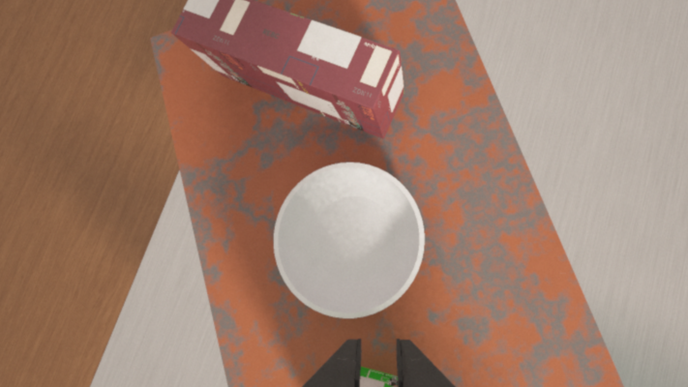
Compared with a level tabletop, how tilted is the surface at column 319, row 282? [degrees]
39 deg
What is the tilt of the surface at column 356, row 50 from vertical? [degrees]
90 deg
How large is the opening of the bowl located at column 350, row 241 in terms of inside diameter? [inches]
5 in
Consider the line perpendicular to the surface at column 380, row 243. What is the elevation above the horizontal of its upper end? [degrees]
90 deg
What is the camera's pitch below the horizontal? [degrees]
77 deg
